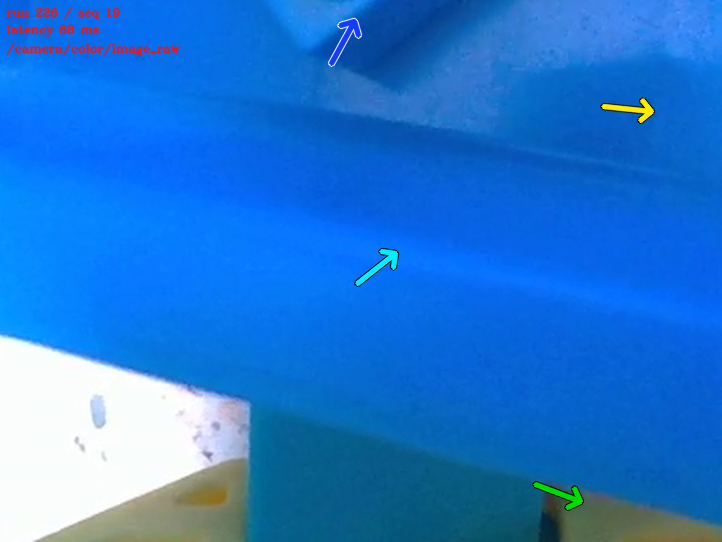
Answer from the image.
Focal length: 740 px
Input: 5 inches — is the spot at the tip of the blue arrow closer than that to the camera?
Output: yes
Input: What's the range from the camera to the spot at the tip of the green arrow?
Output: about 3.0 inches
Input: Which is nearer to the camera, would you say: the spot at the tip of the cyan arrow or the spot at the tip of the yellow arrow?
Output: the spot at the tip of the cyan arrow
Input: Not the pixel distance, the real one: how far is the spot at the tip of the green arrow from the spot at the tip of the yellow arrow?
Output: about 1.7 inches
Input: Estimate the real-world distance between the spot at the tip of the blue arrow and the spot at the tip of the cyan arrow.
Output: about 1.6 inches
